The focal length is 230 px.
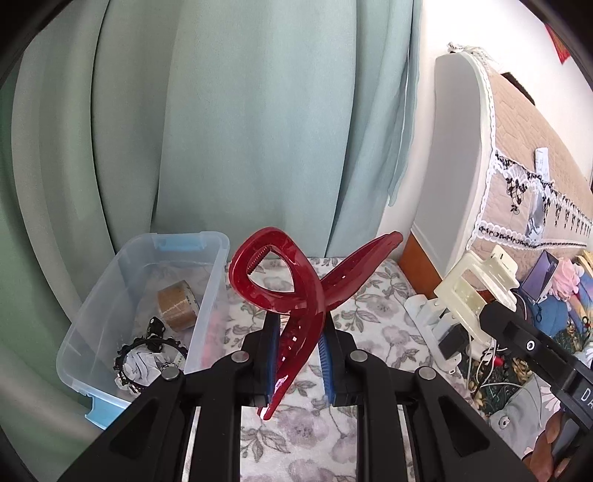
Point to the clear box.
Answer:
(148, 282)

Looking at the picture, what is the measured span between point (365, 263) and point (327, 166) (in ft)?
1.063

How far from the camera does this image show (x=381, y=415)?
50 millimetres

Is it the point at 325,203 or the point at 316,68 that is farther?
the point at 325,203

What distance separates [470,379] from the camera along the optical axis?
29.8 cm

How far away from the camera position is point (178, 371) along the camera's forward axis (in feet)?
0.213

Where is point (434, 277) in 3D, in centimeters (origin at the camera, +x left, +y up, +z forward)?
(-30.4, -5.0, 43.0)

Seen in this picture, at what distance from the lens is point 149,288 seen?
39.5cm

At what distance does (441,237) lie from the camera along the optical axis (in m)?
0.403

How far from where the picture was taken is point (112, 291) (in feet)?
0.920

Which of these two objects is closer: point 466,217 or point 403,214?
point 466,217

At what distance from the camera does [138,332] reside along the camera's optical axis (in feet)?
1.160

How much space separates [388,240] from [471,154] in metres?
0.358

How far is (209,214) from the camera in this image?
42.3cm

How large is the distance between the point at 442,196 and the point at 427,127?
16.7 cm

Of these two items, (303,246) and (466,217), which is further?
(303,246)

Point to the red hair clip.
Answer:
[297,282]

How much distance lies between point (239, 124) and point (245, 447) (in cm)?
49.5

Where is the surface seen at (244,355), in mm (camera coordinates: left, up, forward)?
(20, -39, 80)
